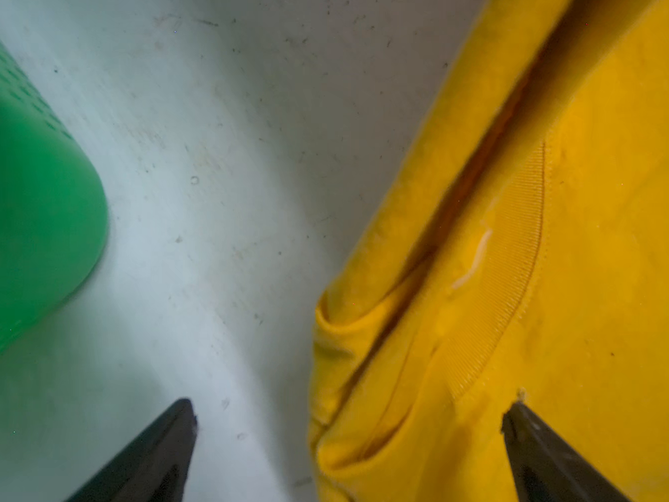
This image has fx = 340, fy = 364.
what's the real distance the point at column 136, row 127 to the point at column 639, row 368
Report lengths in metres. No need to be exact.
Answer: Around 0.23 metres.
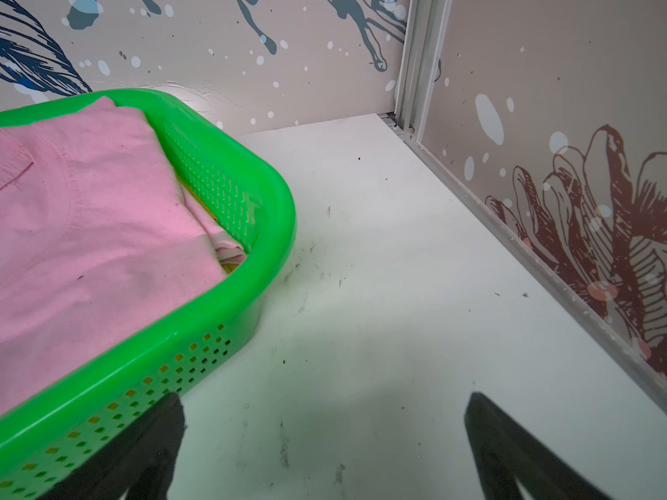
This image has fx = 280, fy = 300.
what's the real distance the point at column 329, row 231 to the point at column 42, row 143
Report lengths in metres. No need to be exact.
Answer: Around 0.27 metres.
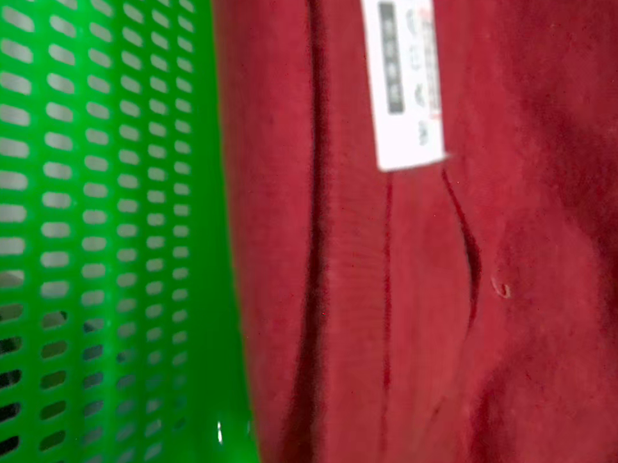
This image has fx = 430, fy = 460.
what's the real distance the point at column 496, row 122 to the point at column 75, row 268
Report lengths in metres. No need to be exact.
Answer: Around 0.11 metres.
